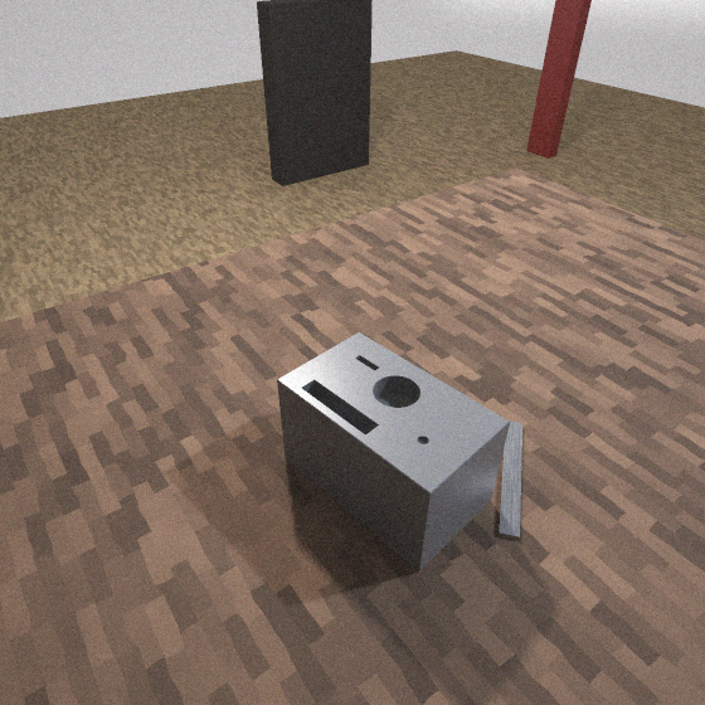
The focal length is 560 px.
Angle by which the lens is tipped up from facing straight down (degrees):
52
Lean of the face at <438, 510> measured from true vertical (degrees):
0
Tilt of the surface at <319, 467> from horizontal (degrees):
90
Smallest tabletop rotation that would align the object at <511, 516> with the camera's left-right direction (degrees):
76
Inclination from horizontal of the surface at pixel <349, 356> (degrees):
1
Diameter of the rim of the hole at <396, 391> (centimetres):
3
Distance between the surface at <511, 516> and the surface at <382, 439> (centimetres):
11
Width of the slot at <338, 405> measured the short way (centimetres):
1
